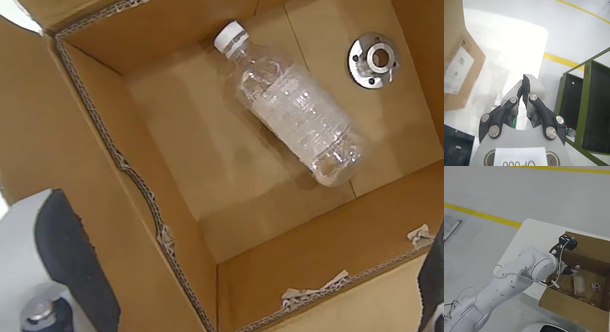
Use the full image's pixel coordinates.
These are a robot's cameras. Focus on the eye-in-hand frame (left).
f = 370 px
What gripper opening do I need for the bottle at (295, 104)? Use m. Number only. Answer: 0.065
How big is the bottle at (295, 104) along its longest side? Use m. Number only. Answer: 0.187
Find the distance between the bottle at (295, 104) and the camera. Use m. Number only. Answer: 0.349
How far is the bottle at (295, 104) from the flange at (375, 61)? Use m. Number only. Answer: 0.110
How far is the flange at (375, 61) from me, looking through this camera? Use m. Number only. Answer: 0.383
